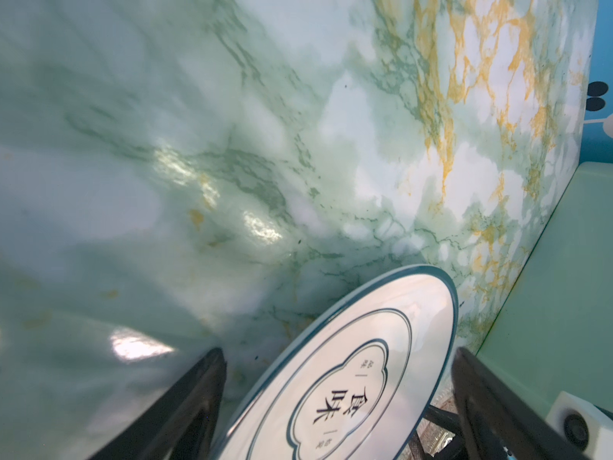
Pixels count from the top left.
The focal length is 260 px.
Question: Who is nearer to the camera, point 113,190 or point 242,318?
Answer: point 113,190

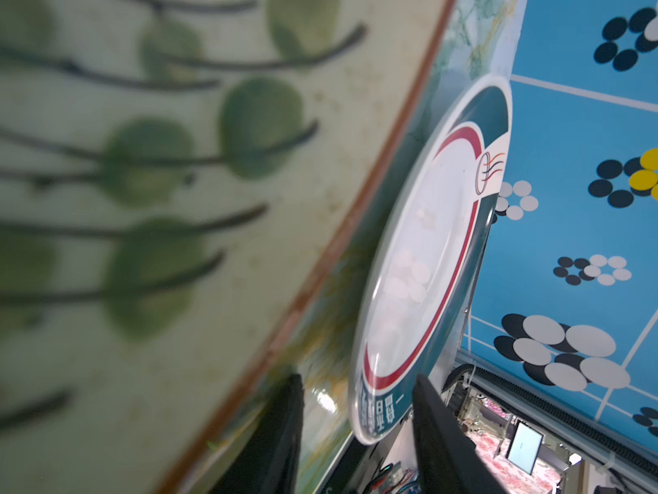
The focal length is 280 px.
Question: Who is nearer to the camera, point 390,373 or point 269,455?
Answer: point 269,455

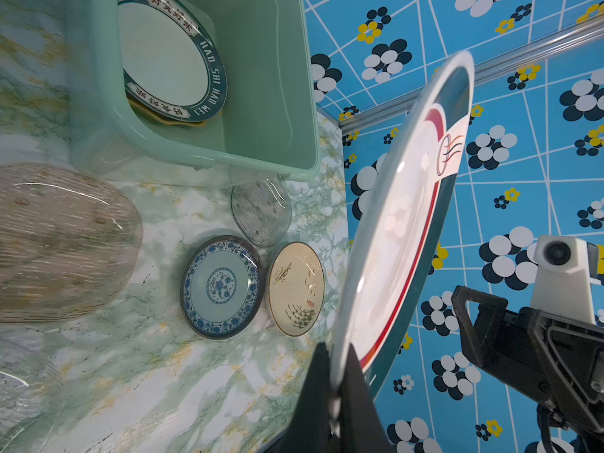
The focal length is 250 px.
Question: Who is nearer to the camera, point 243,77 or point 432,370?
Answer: point 243,77

